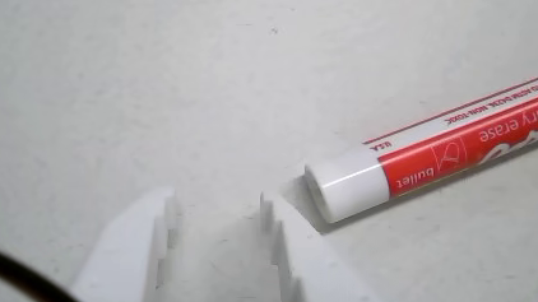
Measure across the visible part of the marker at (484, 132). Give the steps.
Actual size ≈ 1.7 cm
Endpoints: (472, 102), (494, 158)
Apparent size = √((494 - 472)² + (158 - 102)²) = 60 px
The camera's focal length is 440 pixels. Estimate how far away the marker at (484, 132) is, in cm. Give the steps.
Depth = focal length · actual size / apparent size = 440 · 1.7 / 60 = 12.5 cm
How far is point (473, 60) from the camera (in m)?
0.139
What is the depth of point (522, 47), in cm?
13.9
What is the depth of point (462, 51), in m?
0.139
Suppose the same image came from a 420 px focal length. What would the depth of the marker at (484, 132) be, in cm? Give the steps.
Depth = focal length · actual size / apparent size = 420 · 1.7 / 60 = 11.9 cm
